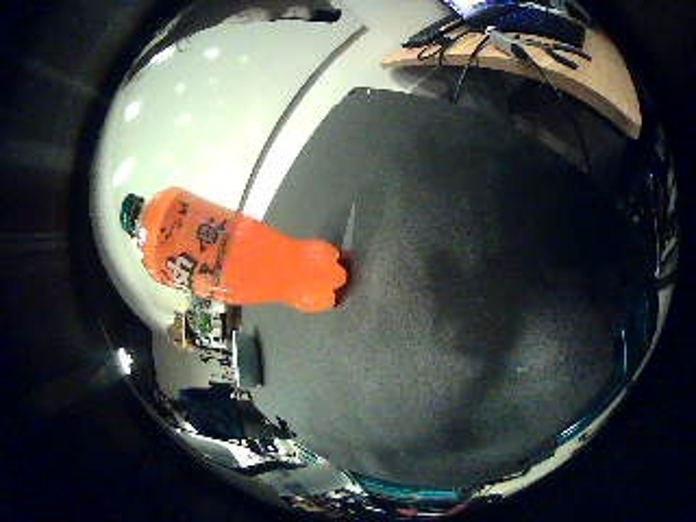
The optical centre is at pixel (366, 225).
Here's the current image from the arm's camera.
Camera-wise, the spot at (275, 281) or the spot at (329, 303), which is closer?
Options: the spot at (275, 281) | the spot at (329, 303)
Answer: the spot at (275, 281)
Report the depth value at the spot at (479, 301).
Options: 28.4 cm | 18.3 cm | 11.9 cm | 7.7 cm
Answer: 7.7 cm
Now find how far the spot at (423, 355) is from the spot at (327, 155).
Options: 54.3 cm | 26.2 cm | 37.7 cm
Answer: 37.7 cm
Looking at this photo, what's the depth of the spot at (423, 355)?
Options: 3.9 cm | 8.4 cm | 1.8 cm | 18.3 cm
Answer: 8.4 cm
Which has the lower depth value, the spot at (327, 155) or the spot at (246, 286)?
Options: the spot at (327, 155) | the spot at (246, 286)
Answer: the spot at (246, 286)
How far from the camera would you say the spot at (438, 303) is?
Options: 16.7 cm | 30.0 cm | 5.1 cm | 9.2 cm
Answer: 9.2 cm
